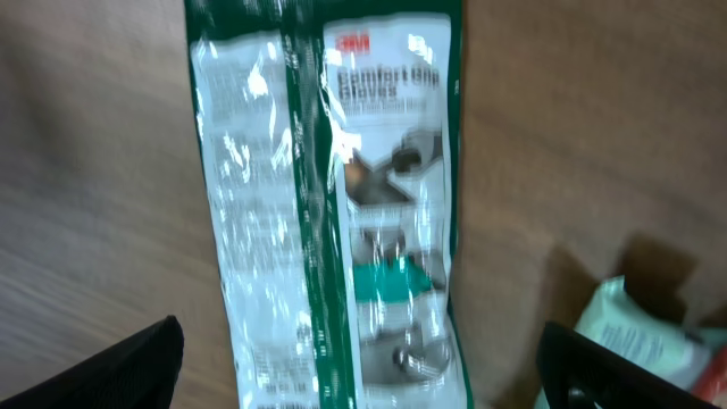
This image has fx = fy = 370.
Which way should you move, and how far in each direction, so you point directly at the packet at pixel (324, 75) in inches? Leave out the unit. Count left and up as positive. (0.7, 2.1)
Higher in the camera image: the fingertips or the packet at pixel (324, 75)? the packet at pixel (324, 75)
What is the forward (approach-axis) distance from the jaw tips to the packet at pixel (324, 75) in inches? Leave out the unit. 4.3
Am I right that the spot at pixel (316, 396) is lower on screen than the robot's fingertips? yes
